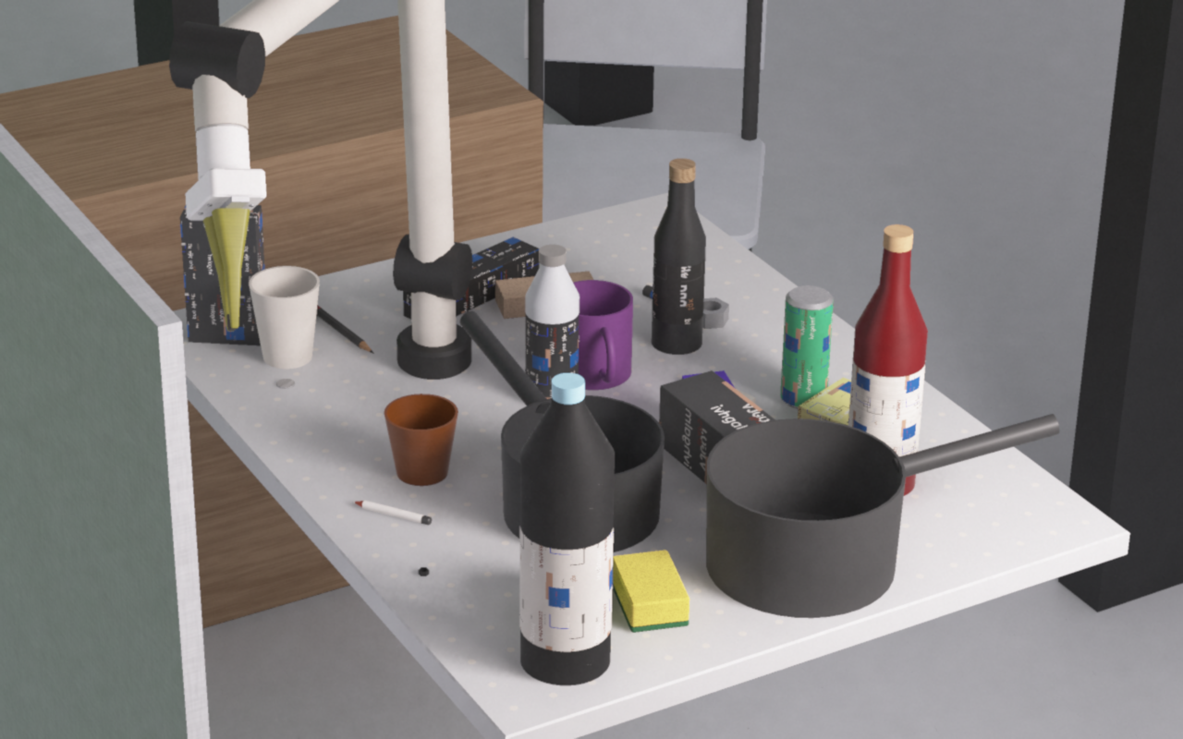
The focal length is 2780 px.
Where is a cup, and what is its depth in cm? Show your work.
Pixel: (421, 437)
Edges: (420, 393), (420, 485)
Apparent size = 485 - 393 = 92 px
Actual size ~ 10.1 cm
Depth = focal length * actual size / apparent size = 2780 * 10.1 / 92 = 305.2 cm
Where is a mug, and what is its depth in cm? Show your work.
Pixel: (604, 333)
Edges: (579, 335), (632, 332)
Apparent size = sqrt((632 - 579)**2 + (335 - 332)**2) = 53 px
Actual size ~ 6.2 cm
Depth = focal length * actual size / apparent size = 2780 * 6.2 / 53 = 325.2 cm
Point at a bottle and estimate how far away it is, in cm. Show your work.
Pixel: (678, 267)
Edges: (676, 354), (682, 158)
Apparent size = sqrt((682 - 676)**2 + (354 - 158)**2) = 196 px
Actual size ~ 23.7 cm
Depth = focal length * actual size / apparent size = 2780 * 23.7 / 196 = 336.2 cm
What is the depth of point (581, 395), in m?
2.542
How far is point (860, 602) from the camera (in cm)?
277.3
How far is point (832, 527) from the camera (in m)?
2.709
